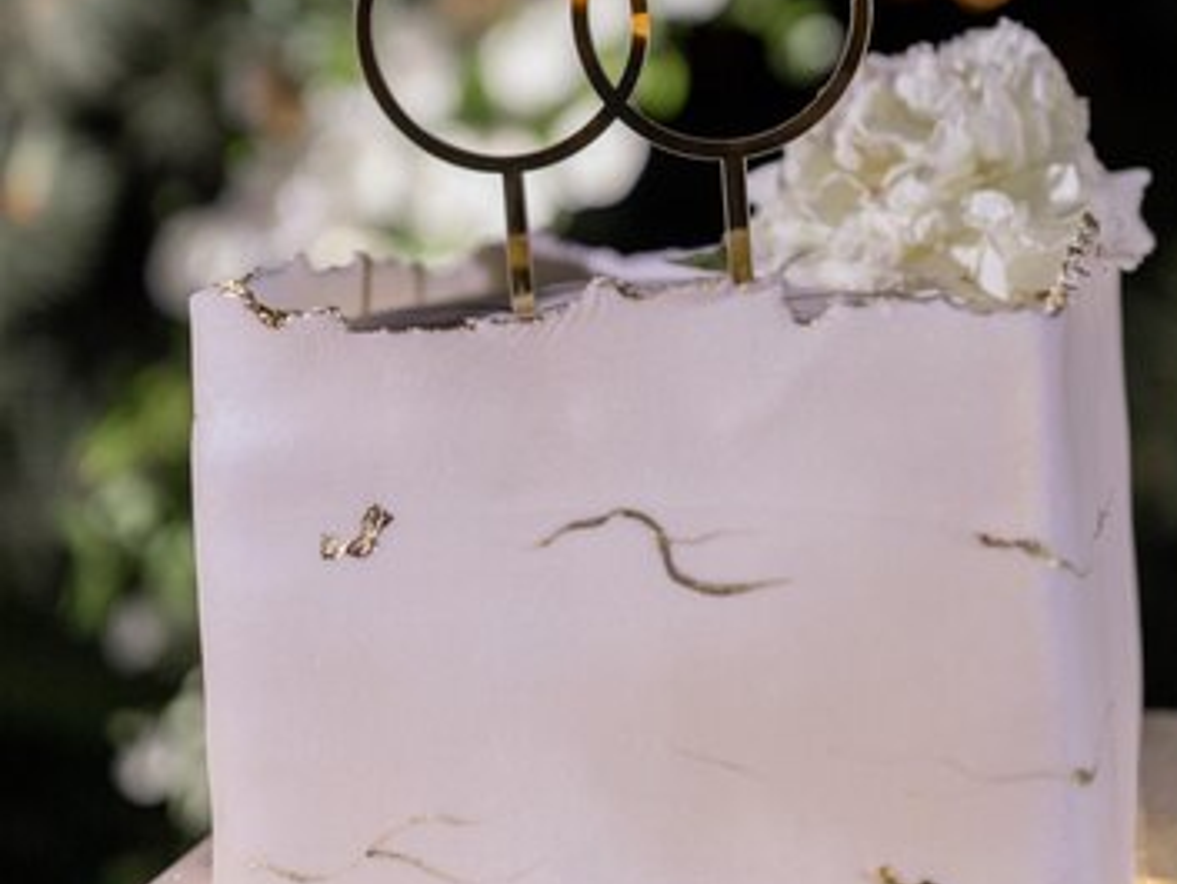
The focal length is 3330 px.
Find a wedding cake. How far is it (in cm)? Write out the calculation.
Location: (695, 602)
Edge pixels: (215, 862), (1115, 371)
Size in pixels = √((1115 - 215)² + (862 - 371)²) = 1025 px
Physical size ≈ 22.3 cm
Distance = focal length · physical size / size in pixels = 3330 · 22.3 / 1025 = 72.4 cm
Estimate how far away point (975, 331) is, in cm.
69.6
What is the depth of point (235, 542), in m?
0.746
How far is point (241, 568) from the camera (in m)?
0.746
